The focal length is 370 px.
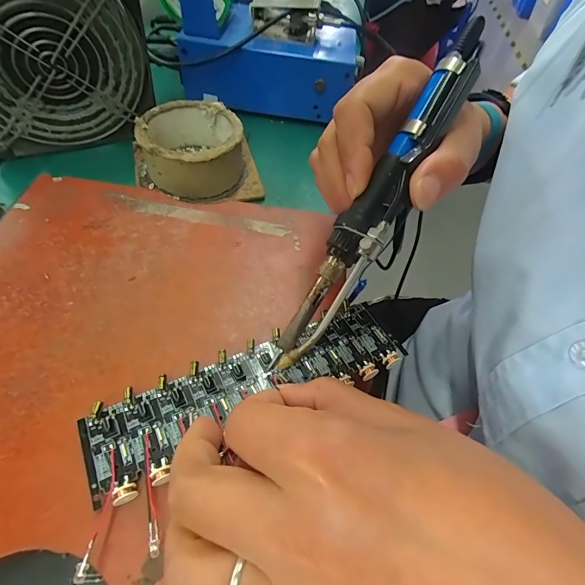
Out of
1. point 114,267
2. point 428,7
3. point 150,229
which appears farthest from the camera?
point 428,7

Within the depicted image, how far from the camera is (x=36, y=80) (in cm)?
29.1

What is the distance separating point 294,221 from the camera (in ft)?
0.891

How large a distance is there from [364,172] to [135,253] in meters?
0.150

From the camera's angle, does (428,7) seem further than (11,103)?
Yes

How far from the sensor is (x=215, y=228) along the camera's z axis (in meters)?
0.260

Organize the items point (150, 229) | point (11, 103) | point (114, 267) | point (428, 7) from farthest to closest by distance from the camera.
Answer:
point (428, 7), point (11, 103), point (150, 229), point (114, 267)

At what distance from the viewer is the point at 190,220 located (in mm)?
263

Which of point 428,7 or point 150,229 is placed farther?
point 428,7

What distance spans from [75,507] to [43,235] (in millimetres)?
168

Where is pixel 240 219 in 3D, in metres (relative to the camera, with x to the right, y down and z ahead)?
(-0.038, -0.053, 0.268)

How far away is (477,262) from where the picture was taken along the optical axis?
0.769 ft

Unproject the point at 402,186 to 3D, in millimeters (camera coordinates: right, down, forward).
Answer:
(54, -52, 182)

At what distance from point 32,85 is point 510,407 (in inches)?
15.68

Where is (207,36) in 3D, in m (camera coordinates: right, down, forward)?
(-0.082, -0.249, 0.361)

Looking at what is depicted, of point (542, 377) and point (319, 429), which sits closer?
point (319, 429)

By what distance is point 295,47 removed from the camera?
370 mm

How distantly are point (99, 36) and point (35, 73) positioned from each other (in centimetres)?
5.8

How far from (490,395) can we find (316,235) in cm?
14.6

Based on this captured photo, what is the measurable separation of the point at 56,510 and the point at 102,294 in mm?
110

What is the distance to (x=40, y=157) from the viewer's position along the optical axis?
1.121ft

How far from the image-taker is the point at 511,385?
0.628 feet

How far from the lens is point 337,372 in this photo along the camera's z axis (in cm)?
19.9
